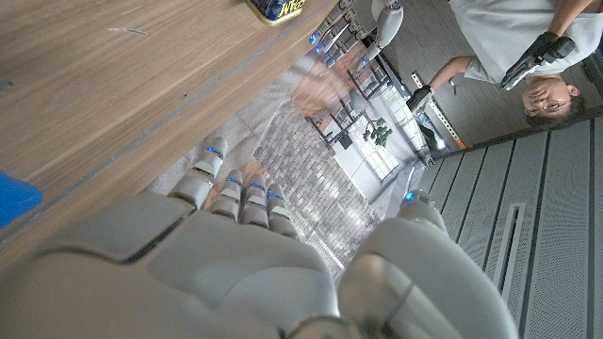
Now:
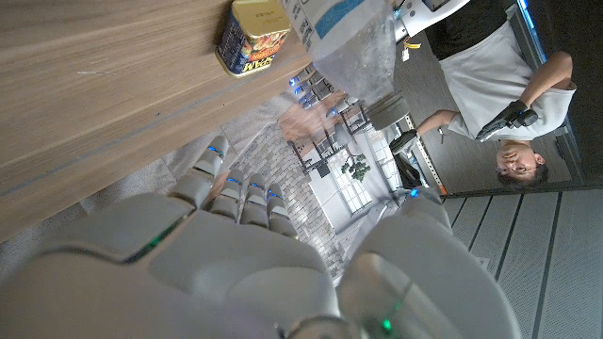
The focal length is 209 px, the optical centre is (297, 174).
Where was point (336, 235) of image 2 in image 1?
[370, 205]
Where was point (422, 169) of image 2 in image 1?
[436, 126]
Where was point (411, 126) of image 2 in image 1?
[419, 84]
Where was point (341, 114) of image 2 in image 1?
[353, 80]
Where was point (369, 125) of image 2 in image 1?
[384, 86]
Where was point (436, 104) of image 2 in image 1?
[444, 54]
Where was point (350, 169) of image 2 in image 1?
[371, 136]
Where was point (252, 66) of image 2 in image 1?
[287, 8]
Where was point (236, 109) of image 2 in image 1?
[251, 89]
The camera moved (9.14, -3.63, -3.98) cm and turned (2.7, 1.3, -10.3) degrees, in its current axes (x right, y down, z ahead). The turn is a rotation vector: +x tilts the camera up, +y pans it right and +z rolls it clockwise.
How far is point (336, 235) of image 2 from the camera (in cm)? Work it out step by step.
Same point in image 1: (370, 205)
Lens distortion: small
Corrected for the turn = (370, 205) rotated by (-2.7, -1.3, 10.3) degrees = (358, 227)
Parallax in x = 358 - 336 = 22 px
Pixels from centre = 358 - 297 = 61 px
Depth = (focal length * move right - pixels from centre * move ahead) / parallax = (209 * 9.14 - 61 * (-3.98)) / 22 = (1910.26 - (-242.78)) / 22 = 2153.04 / 22 = 97.9 cm
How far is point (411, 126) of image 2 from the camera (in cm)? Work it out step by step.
Same point in image 1: (419, 84)
Lens distortion: small, but non-square pixels can throw off triangulation
Depth by eye: about 206.4 cm
